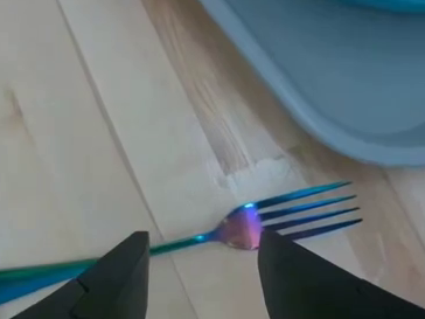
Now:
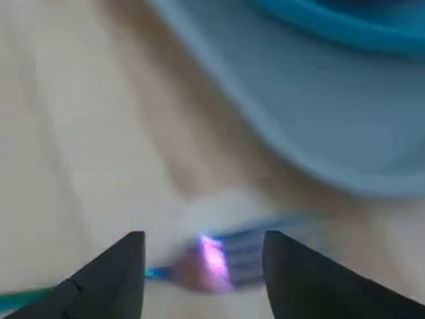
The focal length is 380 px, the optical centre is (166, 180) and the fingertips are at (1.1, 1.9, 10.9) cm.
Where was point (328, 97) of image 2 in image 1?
[358, 64]
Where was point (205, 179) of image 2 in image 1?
[243, 150]
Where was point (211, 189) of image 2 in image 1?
[249, 160]
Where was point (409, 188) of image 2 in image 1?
out of view
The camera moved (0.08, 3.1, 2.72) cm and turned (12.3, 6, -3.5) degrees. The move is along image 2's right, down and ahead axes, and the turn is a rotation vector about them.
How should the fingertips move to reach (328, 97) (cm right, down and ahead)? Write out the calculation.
Same point in image 1: (358, 64)
Lens distortion: small
Corrected for the turn = (358, 64) rotated by (-12.3, -6, 3.5) degrees = (308, 162)
Disparity in y = 162 - 97 = 65 px
Pixels from centre = 162 - 180 = -18 px
Depth = (focal length * move down - pixels from centre * move ahead) / disparity = (380 * 3.1 - (-18) * 2.72) / 65 = (1178 - (-48.96)) / 65 = 1226.96 / 65 = 18.9 cm
Right of the camera = (x - centre x) * depth / focal length = (328 - 166) * 18.9 / 380 = 8.1 cm
Down from the camera = (y - centre y) * depth / focal length = (97 - 180) * 18.9 / 380 = -4.1 cm
From the fingertips = (right, down, depth) - fingertips = (8.1, -4.1, 18.9) - (1.1, 1.9, 10.9) = (7.0, -6.0, 8.0) cm
If I closed now, would that point be between the fingertips? no
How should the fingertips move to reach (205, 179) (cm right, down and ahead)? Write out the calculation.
Same point in image 1: (243, 150)
Lens distortion: small
Corrected for the turn = (243, 150) rotated by (-12.3, -6, 3.5) degrees = (202, 235)
Disparity in y = 235 - 179 = 56 px
Pixels from centre = 235 - 180 = 55 px
Depth = (focal length * move down - pixels from centre * move ahead) / disparity = (380 * 3.1 - 55 * 2.72) / 56 = (1178 - 149.6) / 56 = 1028.4 / 56 = 18.4 cm
Right of the camera = (x - centre x) * depth / focal length = (205 - 166) * 18.4 / 380 = 1.9 cm
Down from the camera = (y - centre y) * depth / focal length = (179 - 180) * 18.4 / 380 = 0.0 cm
From the fingertips = (right, down, depth) - fingertips = (1.9, 0.0, 18.4) - (1.1, 1.9, 10.9) = (0.8, -1.9, 7.5) cm
If I closed now, would that point be between the fingertips? no
